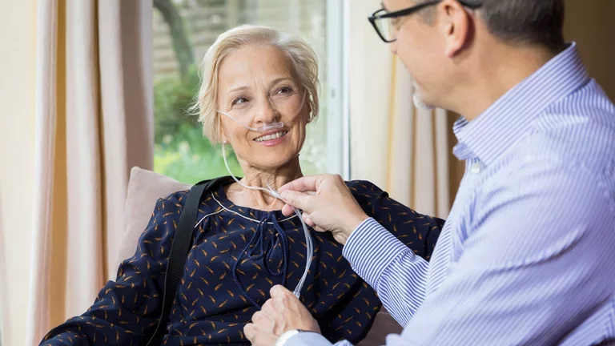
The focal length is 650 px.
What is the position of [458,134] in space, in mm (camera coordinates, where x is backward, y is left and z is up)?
(-1063, -249, 63)

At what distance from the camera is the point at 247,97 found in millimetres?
1756

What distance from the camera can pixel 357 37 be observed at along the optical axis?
3055 mm

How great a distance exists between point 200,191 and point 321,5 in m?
2.08

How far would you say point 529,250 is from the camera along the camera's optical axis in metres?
0.86

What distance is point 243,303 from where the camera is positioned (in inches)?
62.6

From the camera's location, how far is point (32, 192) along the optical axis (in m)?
2.39

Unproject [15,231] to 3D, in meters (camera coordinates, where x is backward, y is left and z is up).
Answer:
(-2.38, 1.08, -0.22)

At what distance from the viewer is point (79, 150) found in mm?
2357

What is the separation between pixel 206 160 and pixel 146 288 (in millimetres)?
1879

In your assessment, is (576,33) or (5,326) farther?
(576,33)

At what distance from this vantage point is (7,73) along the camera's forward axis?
93.1 inches

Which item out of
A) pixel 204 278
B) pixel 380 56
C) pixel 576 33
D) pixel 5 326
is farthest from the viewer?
pixel 576 33

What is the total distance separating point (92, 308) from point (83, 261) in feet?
2.87

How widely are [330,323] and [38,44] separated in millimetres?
1441

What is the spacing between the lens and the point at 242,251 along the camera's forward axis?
1.64 m

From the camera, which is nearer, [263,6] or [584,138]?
[584,138]

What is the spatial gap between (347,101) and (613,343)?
8.52 feet

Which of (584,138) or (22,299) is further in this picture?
(22,299)

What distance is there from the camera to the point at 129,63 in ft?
8.11

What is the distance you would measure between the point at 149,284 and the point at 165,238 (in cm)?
13

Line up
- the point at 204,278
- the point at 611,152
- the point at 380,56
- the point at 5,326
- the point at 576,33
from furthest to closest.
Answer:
the point at 576,33, the point at 380,56, the point at 5,326, the point at 204,278, the point at 611,152

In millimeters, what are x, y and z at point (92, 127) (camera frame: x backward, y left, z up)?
(-2346, 782, 165)
